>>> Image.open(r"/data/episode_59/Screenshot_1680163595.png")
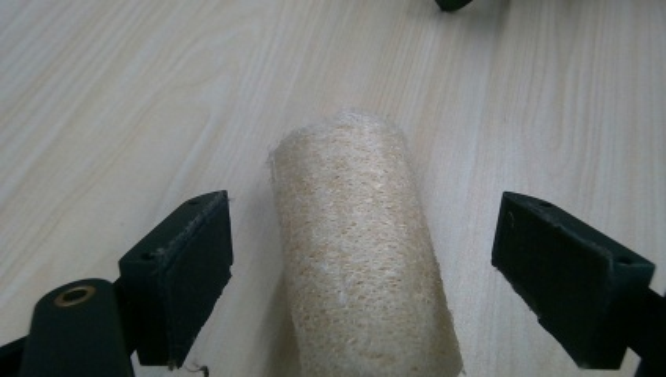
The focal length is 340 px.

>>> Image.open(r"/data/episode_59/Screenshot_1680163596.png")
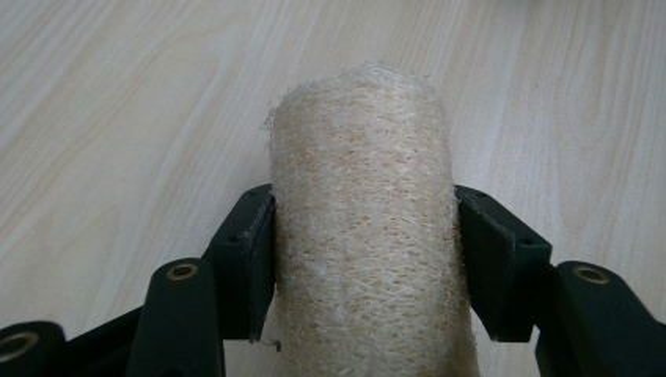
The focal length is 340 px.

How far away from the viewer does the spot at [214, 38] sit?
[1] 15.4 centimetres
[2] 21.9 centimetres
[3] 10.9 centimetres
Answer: [1]
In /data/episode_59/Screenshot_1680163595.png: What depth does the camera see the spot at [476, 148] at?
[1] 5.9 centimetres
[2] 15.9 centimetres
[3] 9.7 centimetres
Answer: [2]
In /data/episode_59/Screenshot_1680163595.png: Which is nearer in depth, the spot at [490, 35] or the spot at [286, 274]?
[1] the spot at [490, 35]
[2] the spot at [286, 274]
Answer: [2]
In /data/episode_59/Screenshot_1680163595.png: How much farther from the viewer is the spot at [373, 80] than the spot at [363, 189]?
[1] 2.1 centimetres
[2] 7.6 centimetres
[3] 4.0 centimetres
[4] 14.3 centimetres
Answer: [2]
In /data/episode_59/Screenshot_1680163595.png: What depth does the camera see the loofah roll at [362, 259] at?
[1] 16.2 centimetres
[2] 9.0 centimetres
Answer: [2]
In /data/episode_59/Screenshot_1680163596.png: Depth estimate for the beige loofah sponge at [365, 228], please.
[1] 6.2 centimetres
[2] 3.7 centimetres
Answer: [1]
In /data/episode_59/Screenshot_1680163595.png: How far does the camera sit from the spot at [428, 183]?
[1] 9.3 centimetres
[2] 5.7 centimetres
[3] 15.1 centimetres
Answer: [3]
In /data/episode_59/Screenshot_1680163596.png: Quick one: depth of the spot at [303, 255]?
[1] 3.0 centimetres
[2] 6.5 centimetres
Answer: [2]
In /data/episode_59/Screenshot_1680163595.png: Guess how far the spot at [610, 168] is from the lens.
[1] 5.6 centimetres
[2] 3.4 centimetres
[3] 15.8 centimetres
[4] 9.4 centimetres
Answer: [3]
